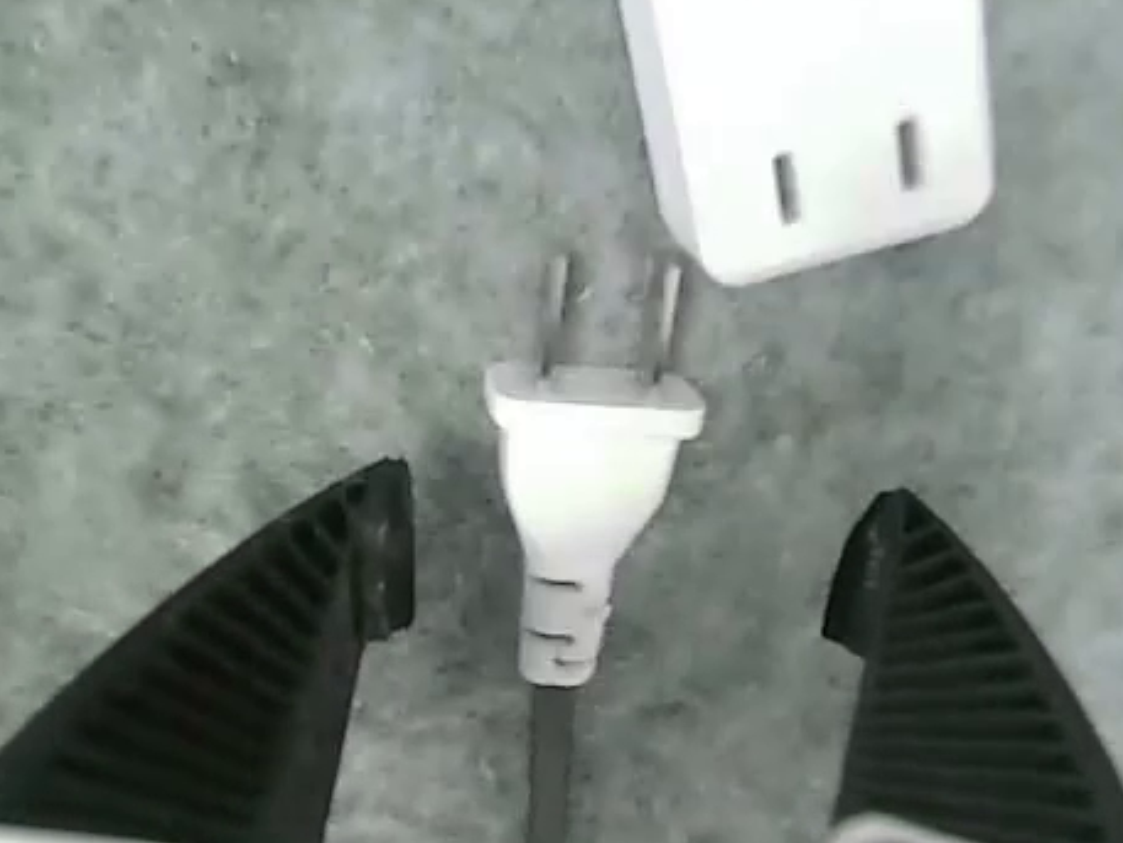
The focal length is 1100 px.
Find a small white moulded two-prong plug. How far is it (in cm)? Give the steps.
Location: (588, 433)
Edge pixels: (501, 481), (674, 459)
Apparent size = √((674 - 501)² + (481 - 459)²) = 174 px
Real size ≈ 2.1 cm
Distance = focal length × real size / apparent size = 1100 × 2.1 / 174 = 13.3 cm
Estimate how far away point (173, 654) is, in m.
0.095
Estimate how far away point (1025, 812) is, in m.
0.079
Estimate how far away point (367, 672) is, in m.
0.147
